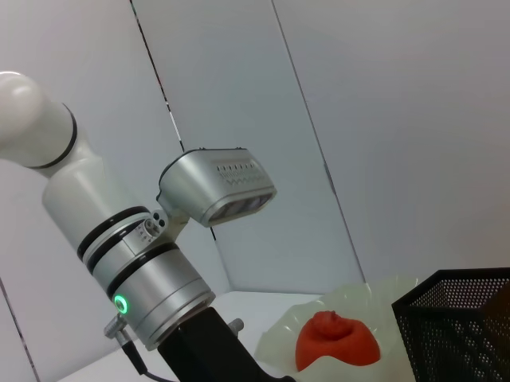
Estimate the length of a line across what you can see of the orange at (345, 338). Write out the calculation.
True span ≈ 8.1 cm
Opposite edges: (296, 342), (373, 336)
Span in the image = √((373 - 296)² + (342 - 336)²) = 77 px
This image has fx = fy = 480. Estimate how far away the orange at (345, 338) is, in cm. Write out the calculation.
Depth = focal length × true span / span in the image = 480 × 8.1 / 77 = 50.5 cm
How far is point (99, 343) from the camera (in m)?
0.897
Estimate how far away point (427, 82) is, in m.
0.539
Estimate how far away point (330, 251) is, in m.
0.760
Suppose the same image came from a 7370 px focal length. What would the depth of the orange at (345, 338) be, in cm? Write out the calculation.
Depth = focal length × true span / span in the image = 7370 × 8.1 / 77 = 775.3 cm
